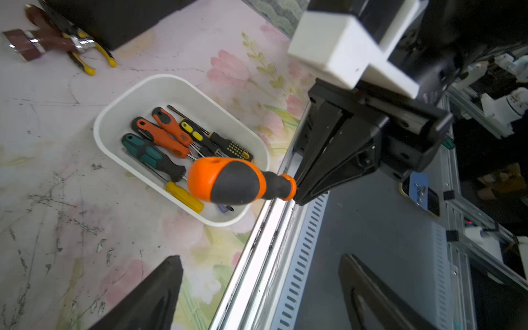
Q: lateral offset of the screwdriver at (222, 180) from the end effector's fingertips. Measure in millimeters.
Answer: left: 19 millimeters
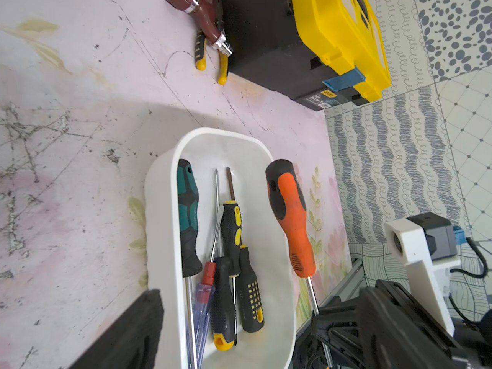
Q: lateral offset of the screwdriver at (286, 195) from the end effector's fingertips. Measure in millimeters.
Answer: right: 23 millimeters
